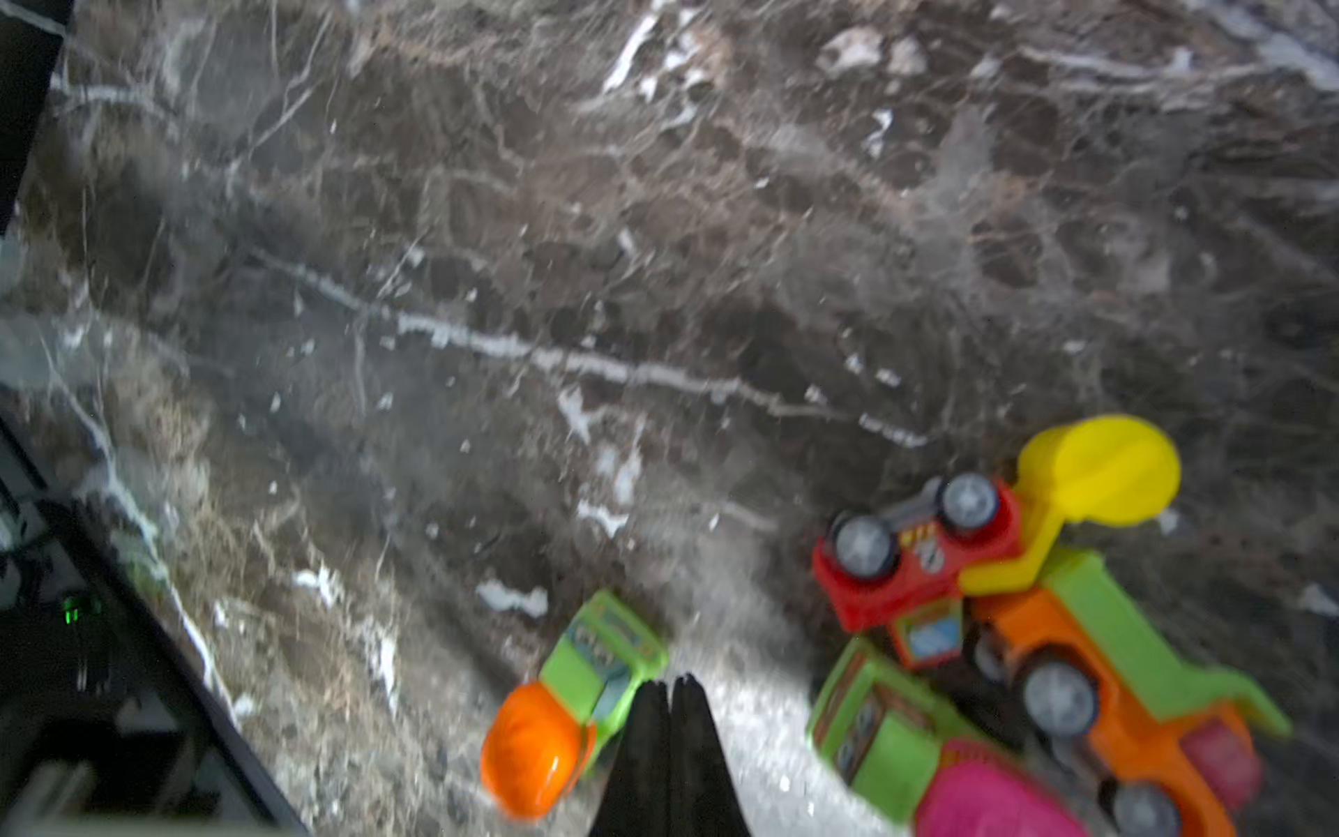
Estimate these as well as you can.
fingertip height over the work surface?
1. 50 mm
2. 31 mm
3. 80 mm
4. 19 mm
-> 1
